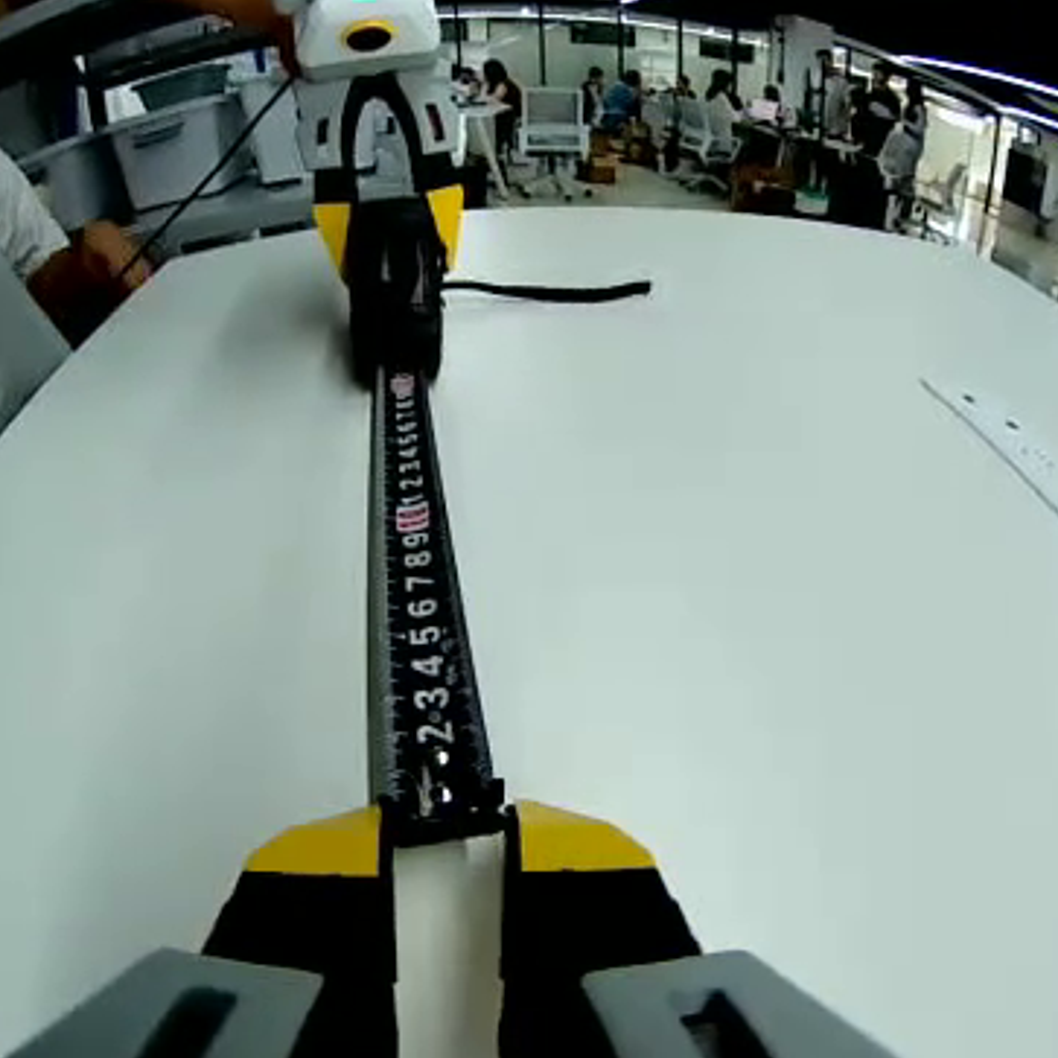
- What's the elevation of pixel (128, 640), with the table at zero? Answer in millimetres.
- It's 0 mm up.
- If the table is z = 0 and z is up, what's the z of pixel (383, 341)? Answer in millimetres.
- It's 26 mm up.
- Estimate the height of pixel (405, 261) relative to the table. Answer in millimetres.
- It's 62 mm up.
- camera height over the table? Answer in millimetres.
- The camera is at 140 mm.
